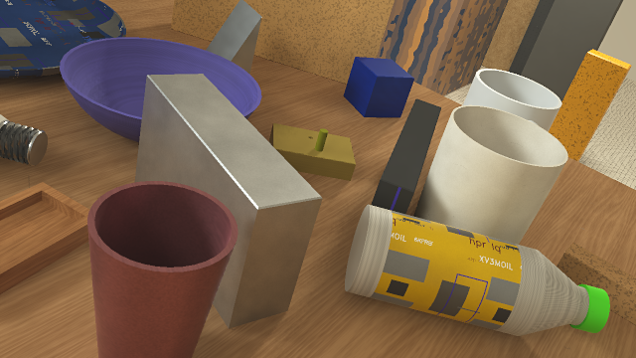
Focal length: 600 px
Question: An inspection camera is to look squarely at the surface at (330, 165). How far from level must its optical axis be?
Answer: Approximately 1°.

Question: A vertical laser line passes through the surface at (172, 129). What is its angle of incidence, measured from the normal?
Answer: Approximately 90°.

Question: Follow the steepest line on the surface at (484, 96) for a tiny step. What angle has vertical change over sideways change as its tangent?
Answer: Approximately 90°.

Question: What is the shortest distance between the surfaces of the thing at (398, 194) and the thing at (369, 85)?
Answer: Approximately 6.8 cm.

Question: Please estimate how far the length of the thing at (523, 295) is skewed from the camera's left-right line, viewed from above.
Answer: Approximately 5°.

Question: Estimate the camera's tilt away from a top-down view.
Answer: Approximately 60°.

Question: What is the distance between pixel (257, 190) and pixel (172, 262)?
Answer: Approximately 5.8 cm.

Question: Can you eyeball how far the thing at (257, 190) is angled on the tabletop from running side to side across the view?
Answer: Approximately 56°.

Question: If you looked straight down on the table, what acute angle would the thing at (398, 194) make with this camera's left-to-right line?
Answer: Approximately 73°.

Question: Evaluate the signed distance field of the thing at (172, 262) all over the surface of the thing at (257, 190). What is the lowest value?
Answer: Approximately 1.7 cm.

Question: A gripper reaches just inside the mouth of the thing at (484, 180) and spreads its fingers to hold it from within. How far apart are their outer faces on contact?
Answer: Approximately 8.3 cm.

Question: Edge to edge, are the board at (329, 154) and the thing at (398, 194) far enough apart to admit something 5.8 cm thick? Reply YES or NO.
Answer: NO.

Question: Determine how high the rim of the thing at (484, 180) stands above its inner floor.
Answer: Approximately 9.5 cm.

